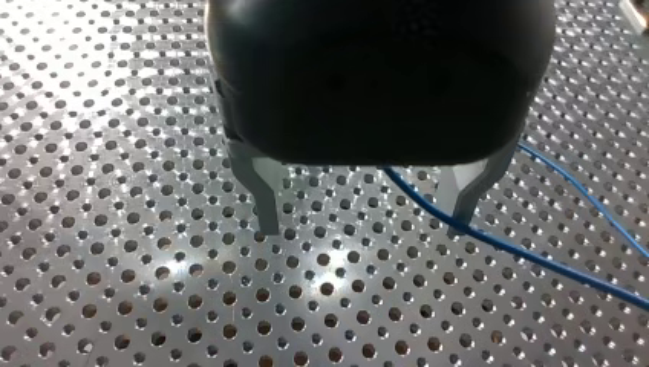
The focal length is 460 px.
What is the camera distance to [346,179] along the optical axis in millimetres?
333

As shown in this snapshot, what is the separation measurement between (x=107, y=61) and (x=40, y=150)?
0.298 feet

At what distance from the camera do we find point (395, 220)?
0.32 meters

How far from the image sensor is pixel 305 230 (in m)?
0.31

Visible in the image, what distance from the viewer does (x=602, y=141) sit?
1.215ft

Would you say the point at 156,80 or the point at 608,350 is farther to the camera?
the point at 156,80

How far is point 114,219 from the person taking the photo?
0.992ft

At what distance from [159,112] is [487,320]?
0.892 feet

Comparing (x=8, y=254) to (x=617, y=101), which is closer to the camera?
(x=8, y=254)

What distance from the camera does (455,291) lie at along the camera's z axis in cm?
29.7

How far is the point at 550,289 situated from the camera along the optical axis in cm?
30.3

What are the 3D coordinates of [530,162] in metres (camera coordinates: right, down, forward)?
(0.152, -0.027, 0.353)

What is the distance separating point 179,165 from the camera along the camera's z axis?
327 mm

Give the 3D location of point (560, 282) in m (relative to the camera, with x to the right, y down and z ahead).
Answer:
(0.152, 0.055, 0.306)

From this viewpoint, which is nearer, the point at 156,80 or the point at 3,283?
the point at 3,283

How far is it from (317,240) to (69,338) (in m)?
0.15

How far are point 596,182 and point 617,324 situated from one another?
0.11 meters

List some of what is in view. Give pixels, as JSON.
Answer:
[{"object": "blue cable", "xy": [536, 256]}]
